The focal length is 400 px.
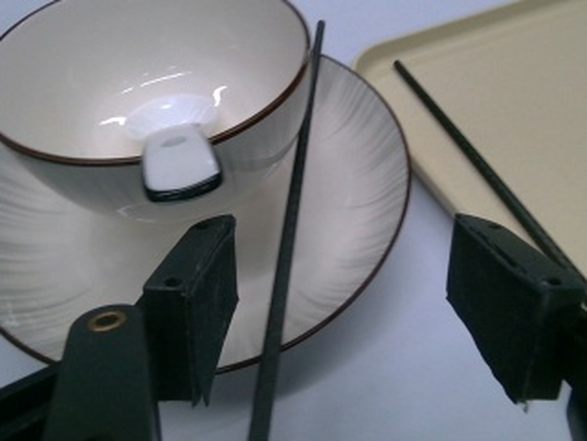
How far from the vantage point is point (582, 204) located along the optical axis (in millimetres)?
181

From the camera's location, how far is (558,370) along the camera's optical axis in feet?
0.22

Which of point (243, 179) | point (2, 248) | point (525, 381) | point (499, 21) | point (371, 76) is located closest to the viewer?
point (525, 381)

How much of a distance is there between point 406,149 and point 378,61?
10.2 cm

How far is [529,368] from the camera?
0.07 meters

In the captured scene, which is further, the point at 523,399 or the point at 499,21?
the point at 499,21

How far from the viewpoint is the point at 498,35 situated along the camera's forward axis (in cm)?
25.8

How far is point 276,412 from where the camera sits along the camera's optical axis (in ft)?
0.46

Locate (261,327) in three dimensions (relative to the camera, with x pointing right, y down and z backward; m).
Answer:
(-0.011, 0.038, -0.140)

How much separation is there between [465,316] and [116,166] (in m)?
0.10

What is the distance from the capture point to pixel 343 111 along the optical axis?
0.20m

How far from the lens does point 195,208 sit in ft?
0.46

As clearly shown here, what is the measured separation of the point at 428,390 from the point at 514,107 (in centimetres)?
16.6

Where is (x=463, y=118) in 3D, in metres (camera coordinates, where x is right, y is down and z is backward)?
(0.094, -0.056, -0.217)

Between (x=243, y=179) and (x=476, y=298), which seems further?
(x=243, y=179)

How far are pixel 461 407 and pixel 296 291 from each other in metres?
0.07

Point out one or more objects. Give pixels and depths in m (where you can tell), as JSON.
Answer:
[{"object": "tray chopstick", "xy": [485, 166], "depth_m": 0.193}, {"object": "leaning chopstick", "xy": [288, 248]}, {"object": "spoon handle", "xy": [180, 166], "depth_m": 0.091}, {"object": "ceramic bowl", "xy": [81, 76], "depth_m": 0.167}, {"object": "plate", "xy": [52, 267], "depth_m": 0.166}]

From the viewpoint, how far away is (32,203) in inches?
7.09
